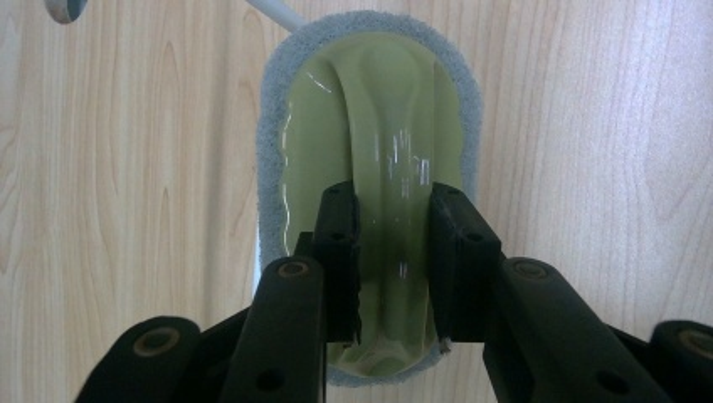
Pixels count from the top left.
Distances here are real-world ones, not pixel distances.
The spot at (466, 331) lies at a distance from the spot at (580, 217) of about 12.0 cm.
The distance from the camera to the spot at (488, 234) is 7.8 cm.
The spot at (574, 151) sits 16.7 cm from the camera.
